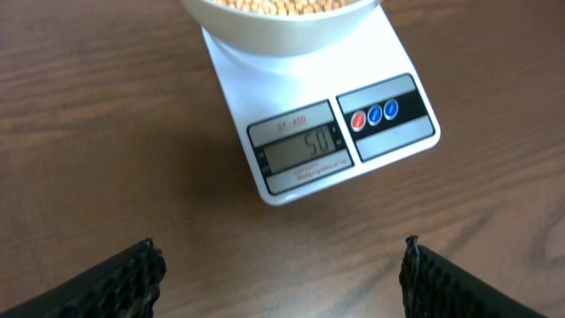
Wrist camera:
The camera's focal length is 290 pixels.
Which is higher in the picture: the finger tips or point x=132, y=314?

the finger tips

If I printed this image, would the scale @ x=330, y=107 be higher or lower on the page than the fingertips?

higher

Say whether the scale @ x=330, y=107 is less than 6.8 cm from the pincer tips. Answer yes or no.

no

